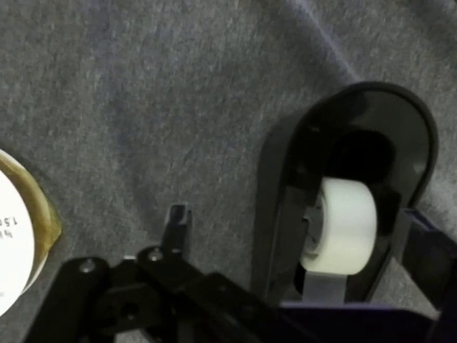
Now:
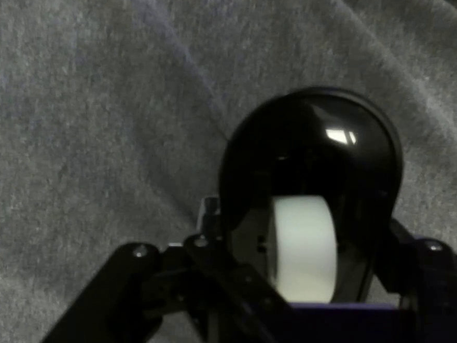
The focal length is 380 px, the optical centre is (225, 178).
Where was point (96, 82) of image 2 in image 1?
[236, 80]
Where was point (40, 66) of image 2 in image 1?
[190, 61]
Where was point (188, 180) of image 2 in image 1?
hidden
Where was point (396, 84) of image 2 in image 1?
out of view
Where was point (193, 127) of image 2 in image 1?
hidden
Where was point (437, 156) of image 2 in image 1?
out of view
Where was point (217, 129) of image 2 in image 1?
hidden
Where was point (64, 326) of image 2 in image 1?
on the gripper
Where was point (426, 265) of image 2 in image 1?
on the gripper
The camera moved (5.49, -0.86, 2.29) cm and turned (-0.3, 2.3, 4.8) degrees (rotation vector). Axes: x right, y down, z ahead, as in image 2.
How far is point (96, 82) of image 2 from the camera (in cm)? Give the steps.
Same point in image 1: (236, 80)
Lens distortion: small
Corrected for the turn = (236, 80) rotated by (0.3, -2.3, -4.8) degrees = (212, 78)
Shift in x = 212 − 96 = 116 px
Pixels from centre = 212 − 225 = -13 px
Depth = (focal length × move right − pixels from centre × move ahead) / shift = (380 × 5.49 − (-13) × 2.29) / 116 = (2086.2 − (-29.77)) / 116 = 2115.97 / 116 = 18.2 cm
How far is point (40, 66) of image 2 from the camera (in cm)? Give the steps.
Same point in image 1: (190, 61)
Lens distortion: small
Corrected for the turn = (190, 61) rotated by (0.3, -2.3, -4.8) degrees = (165, 62)
Shift in x = 165 − 40 = 125 px
Pixels from centre = 165 − 225 = -60 px
Depth = (focal length × move right − pixels from centre × move ahead) / shift = (380 × 5.49 − (-60) × 2.29) / 125 = (2086.2 − (-137.4)) / 125 = 2223.6 / 125 = 17.8 cm
